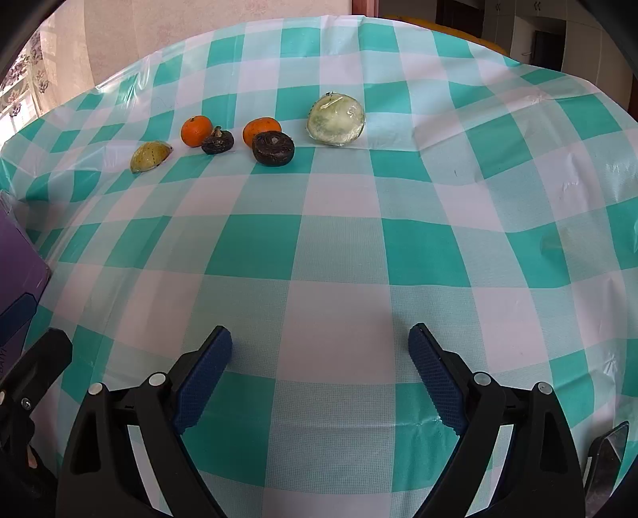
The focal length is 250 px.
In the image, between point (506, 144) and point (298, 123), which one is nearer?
point (506, 144)

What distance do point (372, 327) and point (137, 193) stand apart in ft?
0.90

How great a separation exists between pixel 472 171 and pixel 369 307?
0.584 feet

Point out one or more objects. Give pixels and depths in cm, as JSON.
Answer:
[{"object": "orange", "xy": [261, 130], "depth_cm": 22.0}]

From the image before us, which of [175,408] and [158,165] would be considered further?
[158,165]

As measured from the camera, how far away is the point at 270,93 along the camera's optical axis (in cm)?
26.5

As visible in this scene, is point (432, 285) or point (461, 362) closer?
point (461, 362)

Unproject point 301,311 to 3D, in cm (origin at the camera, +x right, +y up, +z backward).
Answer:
(-1.0, -2.5, -13.0)

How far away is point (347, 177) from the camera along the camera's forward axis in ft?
0.67

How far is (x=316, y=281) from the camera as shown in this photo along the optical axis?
0.463 feet

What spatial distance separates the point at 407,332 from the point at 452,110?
0.26m

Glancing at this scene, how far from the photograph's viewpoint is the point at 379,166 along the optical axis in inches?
8.55

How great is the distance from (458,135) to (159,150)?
355 mm

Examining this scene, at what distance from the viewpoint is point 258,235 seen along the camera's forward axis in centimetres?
16.4

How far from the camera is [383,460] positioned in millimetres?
82

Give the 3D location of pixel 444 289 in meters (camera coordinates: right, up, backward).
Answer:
(0.075, -0.015, -0.136)

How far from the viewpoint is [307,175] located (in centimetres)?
20.7

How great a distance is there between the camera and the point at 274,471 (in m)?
0.08
